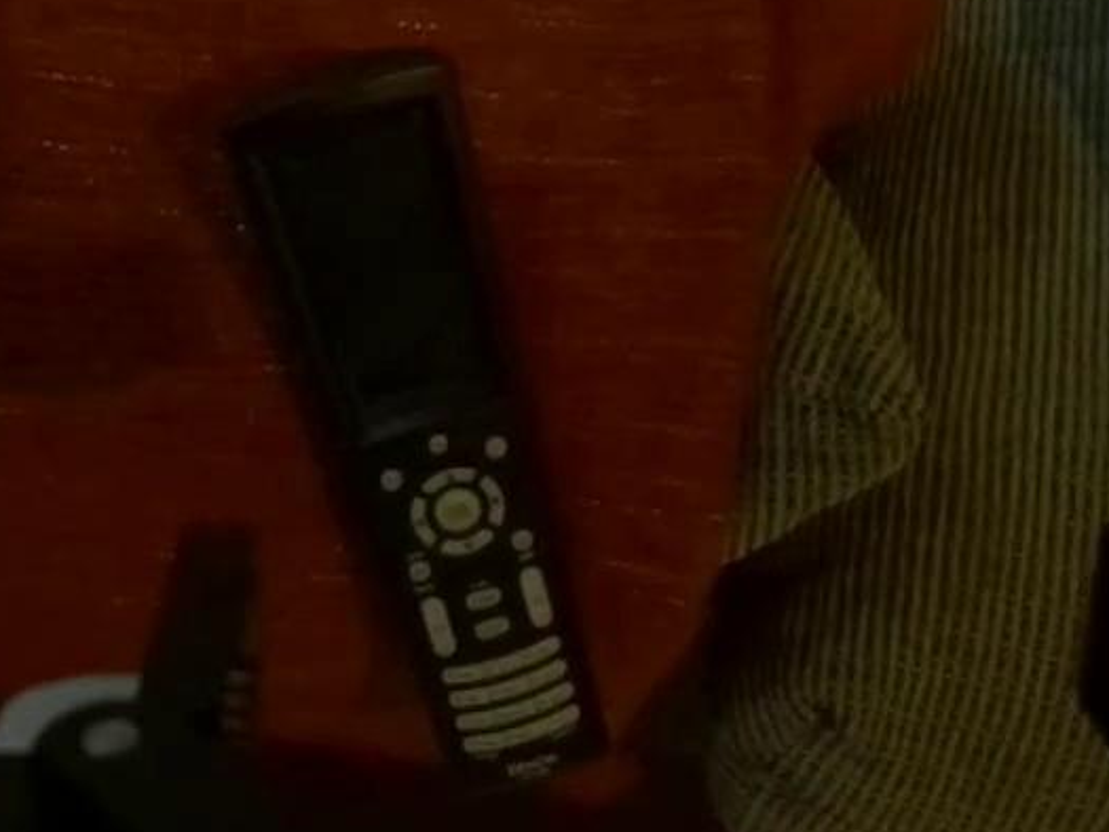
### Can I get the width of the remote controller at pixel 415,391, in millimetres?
53 mm

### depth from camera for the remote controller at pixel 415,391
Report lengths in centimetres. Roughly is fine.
41 cm

